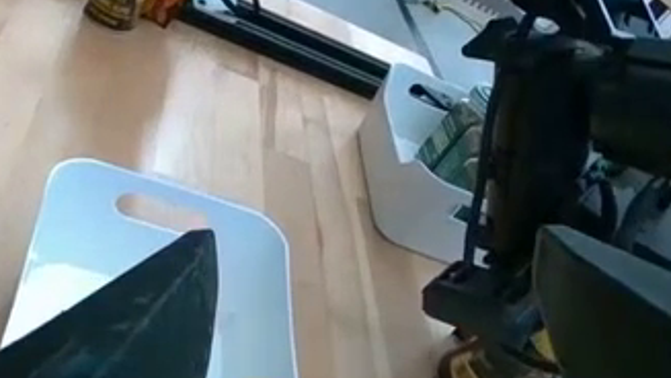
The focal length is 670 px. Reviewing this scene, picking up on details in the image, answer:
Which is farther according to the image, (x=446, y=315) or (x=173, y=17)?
(x=173, y=17)

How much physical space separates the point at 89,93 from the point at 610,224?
1.294ft

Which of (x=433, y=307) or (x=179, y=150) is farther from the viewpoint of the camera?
(x=179, y=150)

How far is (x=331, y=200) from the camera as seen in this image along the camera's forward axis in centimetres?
59.6

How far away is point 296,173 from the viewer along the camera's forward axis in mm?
599

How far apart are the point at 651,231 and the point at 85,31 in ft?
1.58

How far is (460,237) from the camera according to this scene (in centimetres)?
58.9

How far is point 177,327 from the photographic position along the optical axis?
0.09 m

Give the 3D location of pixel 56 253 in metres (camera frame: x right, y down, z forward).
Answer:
(-0.164, 0.038, 0.386)

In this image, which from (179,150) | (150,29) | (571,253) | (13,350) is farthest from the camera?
(150,29)

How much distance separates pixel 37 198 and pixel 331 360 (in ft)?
0.73

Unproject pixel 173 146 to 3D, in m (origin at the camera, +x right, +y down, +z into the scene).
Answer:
(-0.133, -0.035, 0.537)

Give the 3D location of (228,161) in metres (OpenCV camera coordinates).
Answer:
(-0.091, -0.024, 0.561)

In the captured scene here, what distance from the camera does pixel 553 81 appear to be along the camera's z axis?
1.159 feet

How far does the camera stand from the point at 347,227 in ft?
1.91

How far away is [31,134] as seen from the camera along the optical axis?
1.519ft

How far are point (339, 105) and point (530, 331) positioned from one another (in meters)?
0.42

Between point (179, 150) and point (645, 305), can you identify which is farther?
point (179, 150)

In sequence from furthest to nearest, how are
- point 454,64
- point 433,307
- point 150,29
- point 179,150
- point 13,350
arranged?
1. point 454,64
2. point 150,29
3. point 179,150
4. point 433,307
5. point 13,350

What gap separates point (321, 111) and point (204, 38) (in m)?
0.15

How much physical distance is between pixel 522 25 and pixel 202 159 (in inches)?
11.31

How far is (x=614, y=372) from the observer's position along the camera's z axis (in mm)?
84

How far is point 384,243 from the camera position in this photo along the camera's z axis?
1.942 ft
